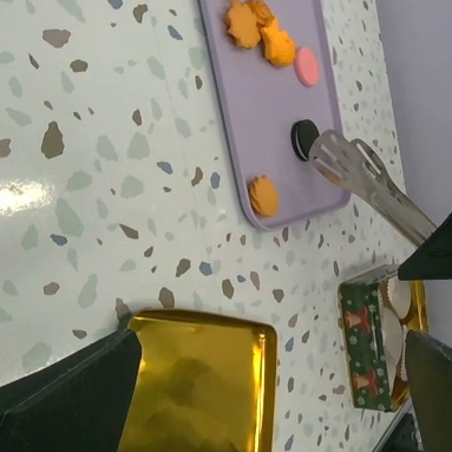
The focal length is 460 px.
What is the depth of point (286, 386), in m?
0.487
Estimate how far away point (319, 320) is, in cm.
54.7
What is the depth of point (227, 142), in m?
0.433
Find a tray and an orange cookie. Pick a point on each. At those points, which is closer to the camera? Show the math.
Tray: pixel (262, 96), depth ~ 47.8 cm
Orange cookie: pixel (238, 19), depth ~ 43.3 cm
Compare the depths: 43.3 < 47.8
Answer: orange cookie
